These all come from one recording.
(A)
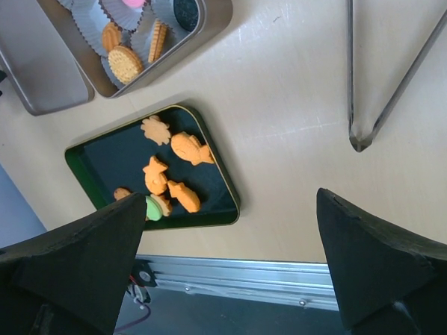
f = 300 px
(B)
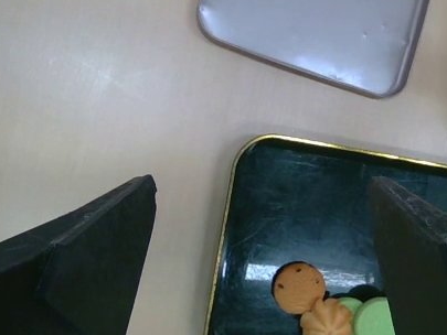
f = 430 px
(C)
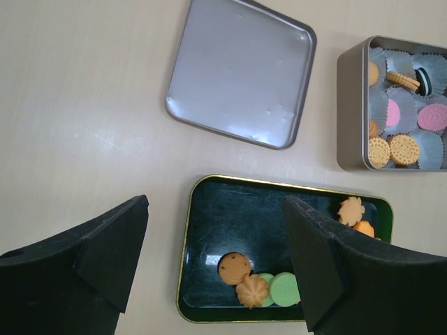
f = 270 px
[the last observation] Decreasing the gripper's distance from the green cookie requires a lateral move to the right.
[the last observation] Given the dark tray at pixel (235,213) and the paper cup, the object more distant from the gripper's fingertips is the paper cup.
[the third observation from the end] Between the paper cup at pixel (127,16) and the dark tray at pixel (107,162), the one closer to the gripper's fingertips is the paper cup.
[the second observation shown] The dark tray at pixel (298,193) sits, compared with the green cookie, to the left in the photo.
